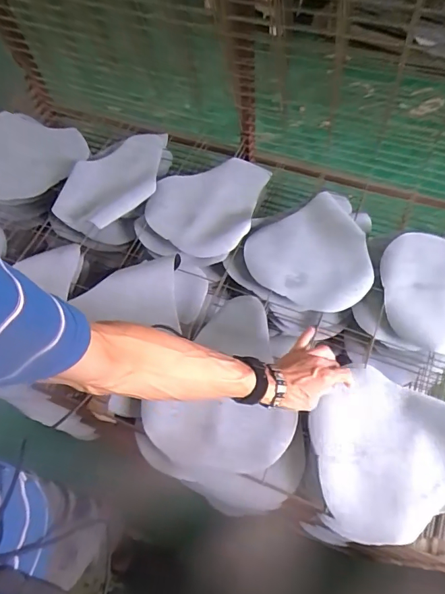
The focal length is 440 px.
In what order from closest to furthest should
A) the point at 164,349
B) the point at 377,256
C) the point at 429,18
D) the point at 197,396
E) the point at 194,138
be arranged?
the point at 164,349
the point at 197,396
the point at 429,18
the point at 377,256
the point at 194,138

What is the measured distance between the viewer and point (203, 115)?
1.024 meters

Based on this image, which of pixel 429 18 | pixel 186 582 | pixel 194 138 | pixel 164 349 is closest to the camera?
pixel 164 349

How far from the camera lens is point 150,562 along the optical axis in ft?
4.117

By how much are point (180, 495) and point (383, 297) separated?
0.937 meters

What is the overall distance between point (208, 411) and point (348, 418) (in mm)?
226

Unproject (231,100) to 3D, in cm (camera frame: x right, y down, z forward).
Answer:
(2.0, -42.3, 93.6)

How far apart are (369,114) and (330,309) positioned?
388 mm

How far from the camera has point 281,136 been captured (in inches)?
39.41

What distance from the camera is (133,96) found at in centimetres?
106.9

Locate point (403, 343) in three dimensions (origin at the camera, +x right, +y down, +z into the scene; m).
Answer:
(0.321, 0.083, 0.771)

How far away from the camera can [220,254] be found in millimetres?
884

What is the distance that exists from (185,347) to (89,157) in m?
0.733

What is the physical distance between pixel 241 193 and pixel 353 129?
0.869 feet

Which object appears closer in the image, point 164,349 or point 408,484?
point 164,349

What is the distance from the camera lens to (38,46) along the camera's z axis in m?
1.056

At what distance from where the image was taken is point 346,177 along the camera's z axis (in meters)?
1.034

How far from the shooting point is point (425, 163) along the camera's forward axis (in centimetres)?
89.9

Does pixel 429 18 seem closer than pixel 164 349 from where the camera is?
No

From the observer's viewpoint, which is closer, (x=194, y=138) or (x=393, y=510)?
(x=393, y=510)

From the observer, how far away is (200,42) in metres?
0.810

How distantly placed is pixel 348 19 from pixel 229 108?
361 mm

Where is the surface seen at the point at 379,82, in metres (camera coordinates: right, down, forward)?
(0.275, -0.374, 0.756)
